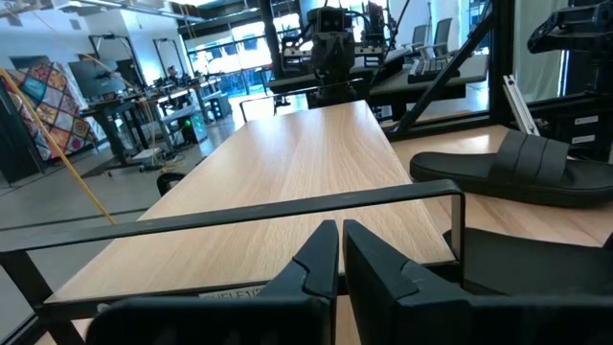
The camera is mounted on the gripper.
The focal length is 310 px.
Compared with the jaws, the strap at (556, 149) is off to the right.
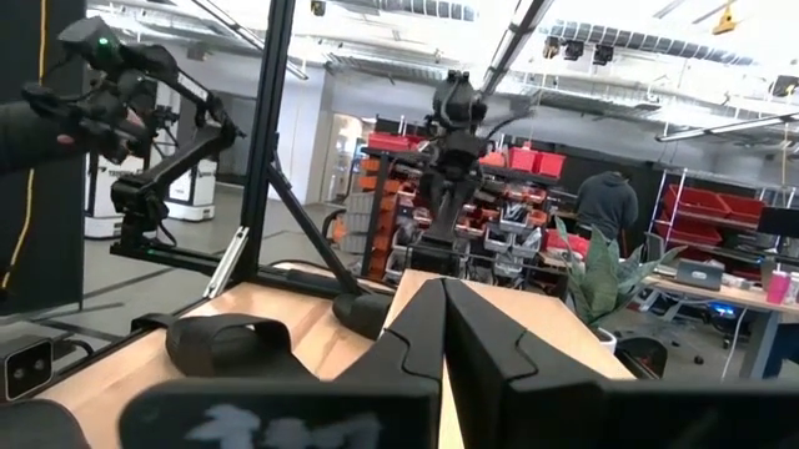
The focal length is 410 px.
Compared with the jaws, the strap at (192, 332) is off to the left.
